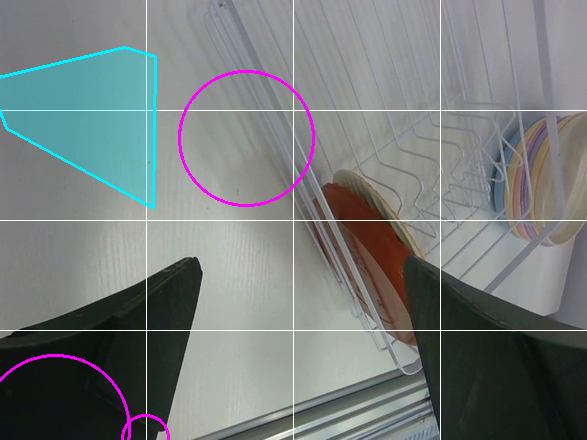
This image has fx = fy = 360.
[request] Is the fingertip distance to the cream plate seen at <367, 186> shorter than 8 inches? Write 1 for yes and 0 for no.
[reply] 1
